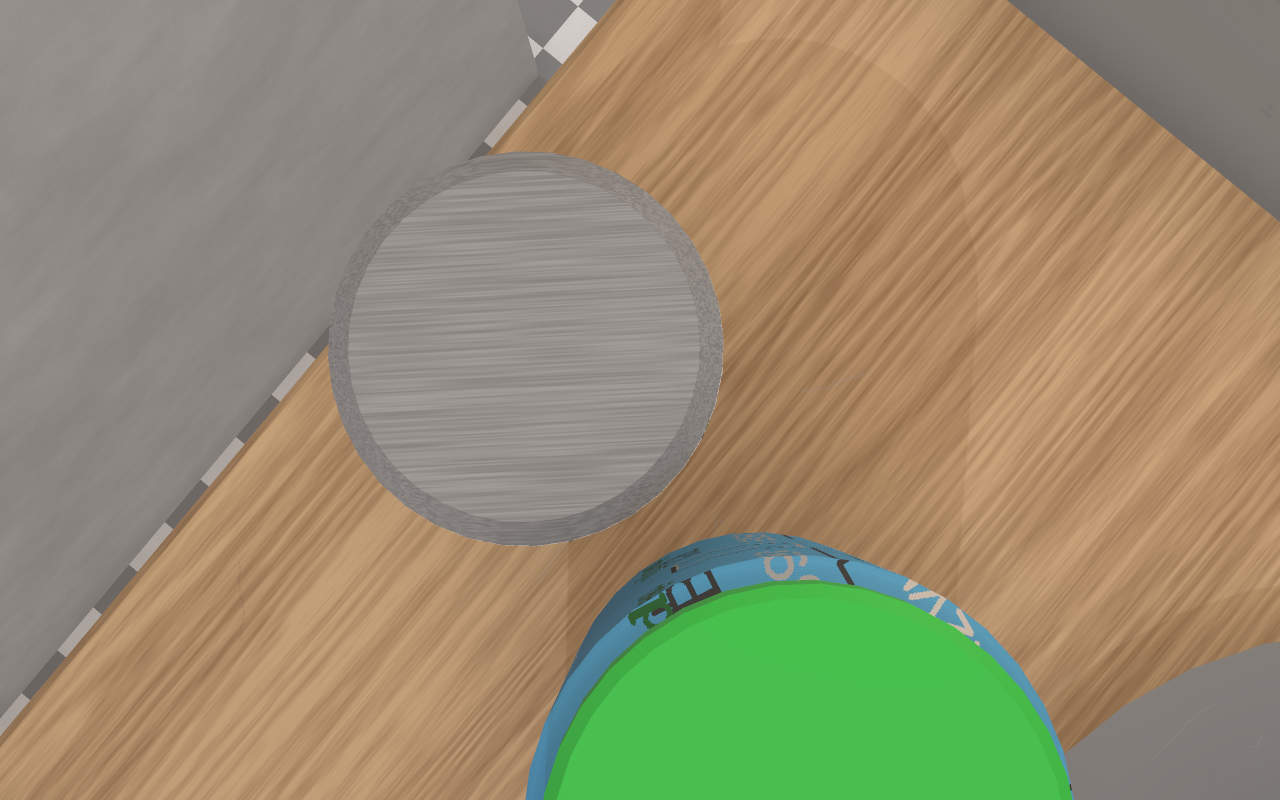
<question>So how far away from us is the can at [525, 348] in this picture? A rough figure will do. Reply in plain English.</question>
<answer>From the lens, the can at [525, 348] is about 31 cm away.</answer>
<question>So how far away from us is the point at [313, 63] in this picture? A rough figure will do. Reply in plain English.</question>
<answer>From the lens, the point at [313, 63] is about 80 cm away.</answer>
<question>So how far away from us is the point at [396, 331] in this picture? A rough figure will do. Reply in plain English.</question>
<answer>From the lens, the point at [396, 331] is about 31 cm away.</answer>
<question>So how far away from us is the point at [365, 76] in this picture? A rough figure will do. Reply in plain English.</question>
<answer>From the lens, the point at [365, 76] is about 88 cm away.</answer>
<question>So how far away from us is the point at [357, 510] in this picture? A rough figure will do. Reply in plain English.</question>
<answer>From the lens, the point at [357, 510] is about 43 cm away.</answer>
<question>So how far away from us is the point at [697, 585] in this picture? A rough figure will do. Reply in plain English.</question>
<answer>From the lens, the point at [697, 585] is about 30 cm away.</answer>
